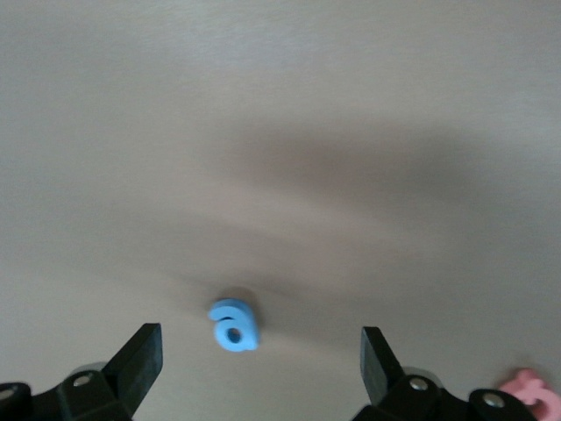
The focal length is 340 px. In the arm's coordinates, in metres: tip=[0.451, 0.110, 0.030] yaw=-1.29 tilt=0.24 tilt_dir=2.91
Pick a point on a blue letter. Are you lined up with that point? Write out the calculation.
Blue letter: at (235, 325)
Spot straight below the gripper: (273, 299)
Offset right in the picture: about -0.023 m
Offset up in the picture: about -0.015 m
Picture right, in the arm's axes = (cos(yaw), sin(yaw)) = (cos(-1.29), sin(-1.29)) = (0.277, -0.961)
Picture up, in the arm's axes = (-sin(yaw), cos(yaw)) = (0.961, 0.277)
Move = offset right * picture right + offset up * picture up = -0.023 * (0.277, -0.961) + (-0.015) * (0.961, 0.277) = (-0.021, 0.018) m
Target = tip + move = (0.451, 0.110) + (-0.021, 0.018) = (0.430, 0.128) m
Distance to move = sqrt((-0.021)^2 + 0.018^2) = 0.028 m
Lined up (within 0.02 m)? 0.028 >= 0.02, so no
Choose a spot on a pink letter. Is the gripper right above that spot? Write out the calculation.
Pink letter: at (529, 389)
Spot straight below the gripper: (273, 299)
Offset right in the picture: about 0.147 m
Offset up in the picture: about -0.047 m
Picture right, in the arm's axes = (cos(yaw), sin(yaw)) = (cos(-1.29), sin(-1.29)) = (0.277, -0.961)
Picture up, in the arm's axes = (-sin(yaw), cos(yaw)) = (0.961, 0.277)
Move = offset right * picture right + offset up * picture up = 0.147 * (0.277, -0.961) + (-0.047) * (0.961, 0.277) = (-0.004, -0.154) m
Target = tip + move = (0.451, 0.110) + (-0.004, -0.154) = (0.447, -0.044) m
Distance to move = sqrt((-0.004)^2 + (-0.154)^2) = 0.154 m
Lined up (within 0.02 m)? 0.154 >= 0.02, so no
